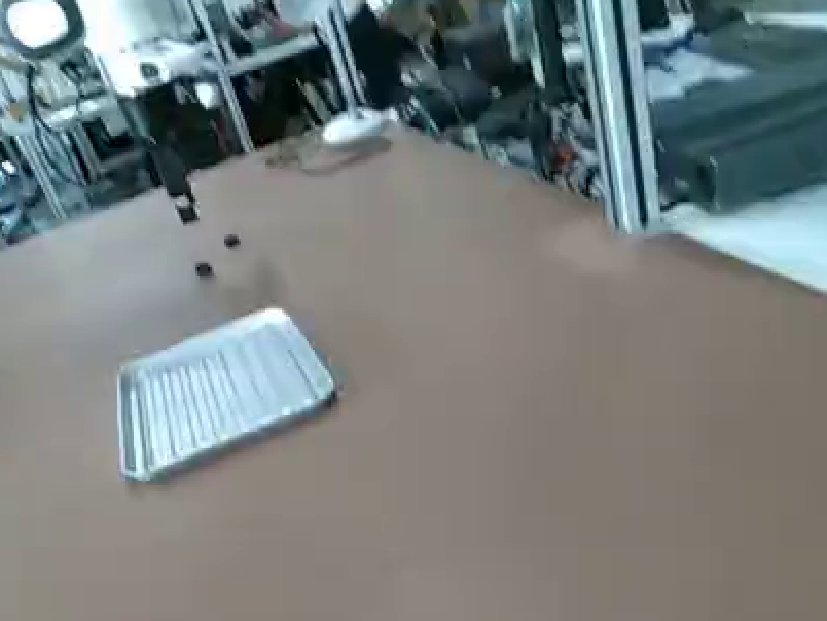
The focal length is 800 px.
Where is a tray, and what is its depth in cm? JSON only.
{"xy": [245, 379], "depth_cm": 78.2}
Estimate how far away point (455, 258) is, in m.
0.907
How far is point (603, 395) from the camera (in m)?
0.586
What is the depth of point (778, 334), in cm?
58.5
